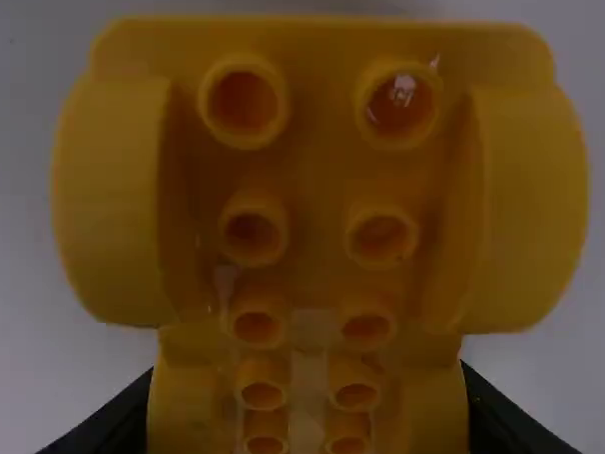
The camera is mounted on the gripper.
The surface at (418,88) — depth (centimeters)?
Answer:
Estimated at 5 cm.
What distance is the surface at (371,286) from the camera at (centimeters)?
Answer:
Estimated at 6 cm.
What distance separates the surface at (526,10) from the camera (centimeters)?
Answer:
It's 7 cm away.
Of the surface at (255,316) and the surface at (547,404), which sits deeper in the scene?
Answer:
The surface at (547,404) lies farther out.
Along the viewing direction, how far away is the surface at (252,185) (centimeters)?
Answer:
Close to 6 cm.
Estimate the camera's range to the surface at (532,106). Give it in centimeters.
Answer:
Looks like 5 cm.
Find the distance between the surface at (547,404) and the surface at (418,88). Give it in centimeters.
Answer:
I'd say 12 cm.
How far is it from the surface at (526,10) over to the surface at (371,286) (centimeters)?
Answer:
Estimated: 6 cm.
